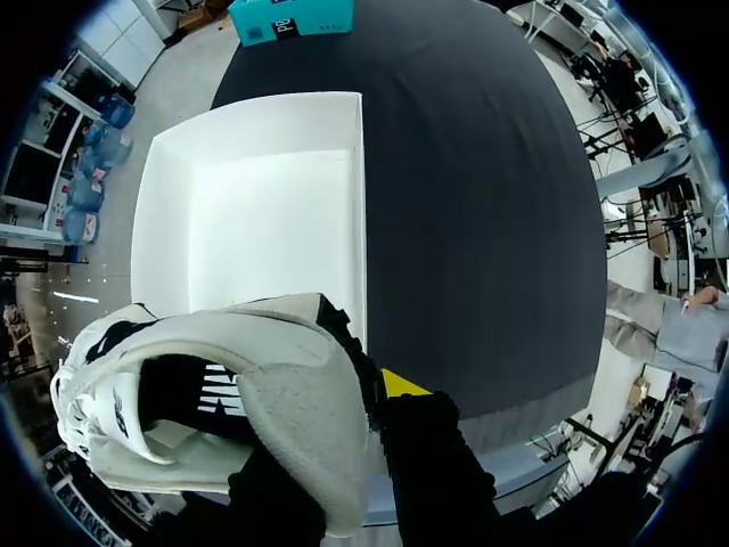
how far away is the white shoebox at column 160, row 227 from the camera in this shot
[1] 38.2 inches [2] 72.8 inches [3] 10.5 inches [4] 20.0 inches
3
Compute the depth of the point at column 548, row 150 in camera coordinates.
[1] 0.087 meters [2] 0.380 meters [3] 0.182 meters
2
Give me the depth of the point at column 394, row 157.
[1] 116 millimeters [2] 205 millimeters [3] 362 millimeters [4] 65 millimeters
3
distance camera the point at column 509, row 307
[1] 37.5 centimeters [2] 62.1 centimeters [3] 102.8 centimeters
1
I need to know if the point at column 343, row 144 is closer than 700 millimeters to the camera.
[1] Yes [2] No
1
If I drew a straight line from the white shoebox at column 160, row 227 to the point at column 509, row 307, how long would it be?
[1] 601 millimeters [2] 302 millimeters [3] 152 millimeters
1
